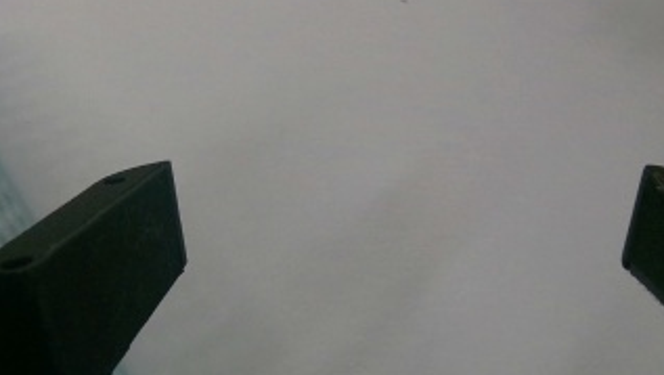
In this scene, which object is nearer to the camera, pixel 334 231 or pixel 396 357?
pixel 396 357

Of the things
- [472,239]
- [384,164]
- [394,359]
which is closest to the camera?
[394,359]

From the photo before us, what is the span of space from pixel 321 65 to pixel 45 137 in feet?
0.497

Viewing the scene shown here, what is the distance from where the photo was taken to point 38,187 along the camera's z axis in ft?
0.765

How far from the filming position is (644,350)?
0.603ft

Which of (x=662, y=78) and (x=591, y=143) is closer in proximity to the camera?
(x=591, y=143)

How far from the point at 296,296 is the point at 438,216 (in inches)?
3.06

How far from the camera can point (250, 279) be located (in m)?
0.206

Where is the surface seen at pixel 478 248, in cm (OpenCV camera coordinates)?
(7.0, 2.9, 21.1)

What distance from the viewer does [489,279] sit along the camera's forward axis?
0.665 feet

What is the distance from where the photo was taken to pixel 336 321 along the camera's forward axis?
19.5 centimetres

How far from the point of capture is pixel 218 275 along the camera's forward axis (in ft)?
0.679

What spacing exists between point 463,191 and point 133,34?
0.219 metres

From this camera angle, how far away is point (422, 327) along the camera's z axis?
7.58 inches

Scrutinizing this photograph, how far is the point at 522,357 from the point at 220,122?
0.619 feet

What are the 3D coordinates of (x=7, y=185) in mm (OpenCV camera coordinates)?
(-147, -1, 221)

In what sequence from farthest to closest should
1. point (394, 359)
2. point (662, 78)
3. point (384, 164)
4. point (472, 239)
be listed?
point (662, 78)
point (384, 164)
point (472, 239)
point (394, 359)

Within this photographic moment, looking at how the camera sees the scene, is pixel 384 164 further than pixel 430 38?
No

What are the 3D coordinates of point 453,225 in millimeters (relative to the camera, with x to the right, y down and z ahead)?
(59, 18, 217)

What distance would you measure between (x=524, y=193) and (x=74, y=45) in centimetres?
27.3

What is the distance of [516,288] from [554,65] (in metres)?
0.148

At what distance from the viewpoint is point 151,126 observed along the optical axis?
0.251m

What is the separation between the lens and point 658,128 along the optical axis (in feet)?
0.802
